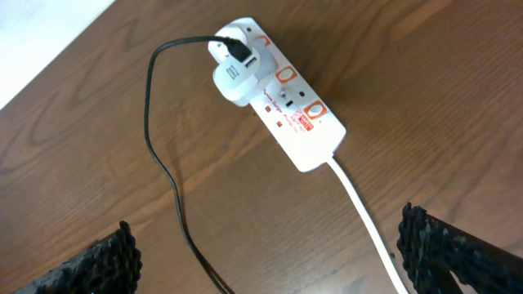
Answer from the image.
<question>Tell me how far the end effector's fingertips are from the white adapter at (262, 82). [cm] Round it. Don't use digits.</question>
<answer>twenty-two centimetres</answer>
